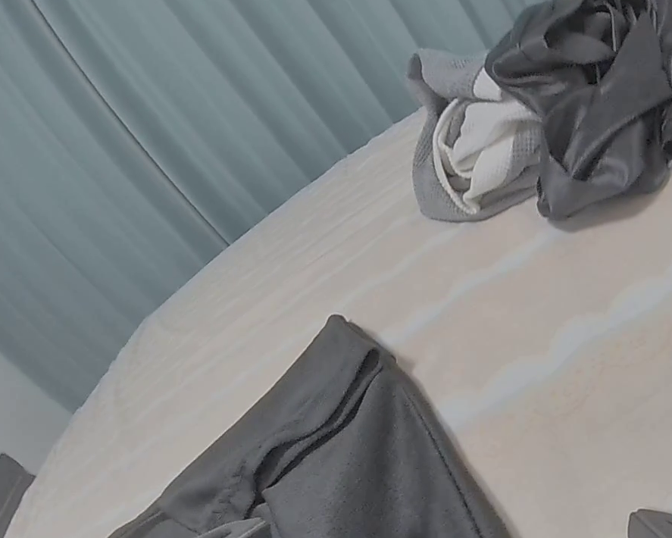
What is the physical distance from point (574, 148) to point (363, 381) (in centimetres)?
15.5

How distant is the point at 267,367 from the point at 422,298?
0.140 m

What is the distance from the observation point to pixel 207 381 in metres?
0.375

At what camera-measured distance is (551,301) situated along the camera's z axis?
150 millimetres

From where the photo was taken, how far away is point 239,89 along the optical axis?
1366 millimetres

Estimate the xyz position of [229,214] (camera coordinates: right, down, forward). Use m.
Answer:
(-0.417, -0.213, 1.575)

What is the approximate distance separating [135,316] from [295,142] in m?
1.119

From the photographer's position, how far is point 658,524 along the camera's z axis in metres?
0.055

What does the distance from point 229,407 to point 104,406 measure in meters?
0.611

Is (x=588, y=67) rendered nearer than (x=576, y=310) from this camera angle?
No

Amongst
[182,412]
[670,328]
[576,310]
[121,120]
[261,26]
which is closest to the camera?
[670,328]

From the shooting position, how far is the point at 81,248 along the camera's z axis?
1701 millimetres

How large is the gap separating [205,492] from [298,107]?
53.94 inches

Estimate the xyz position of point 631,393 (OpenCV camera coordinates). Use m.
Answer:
(0.089, 0.037, 0.093)

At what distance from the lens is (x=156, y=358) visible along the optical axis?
67.1cm

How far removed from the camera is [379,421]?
148 mm

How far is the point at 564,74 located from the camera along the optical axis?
18.4 centimetres

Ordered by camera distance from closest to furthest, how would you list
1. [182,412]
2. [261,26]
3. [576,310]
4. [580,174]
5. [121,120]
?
[576,310] < [580,174] < [182,412] < [261,26] < [121,120]

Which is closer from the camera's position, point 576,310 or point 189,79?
point 576,310

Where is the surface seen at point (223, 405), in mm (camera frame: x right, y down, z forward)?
(-93, 105, 305)

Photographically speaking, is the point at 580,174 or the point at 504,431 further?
the point at 580,174

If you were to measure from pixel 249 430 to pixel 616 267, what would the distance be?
7.80 inches

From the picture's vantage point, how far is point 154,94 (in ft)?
4.571
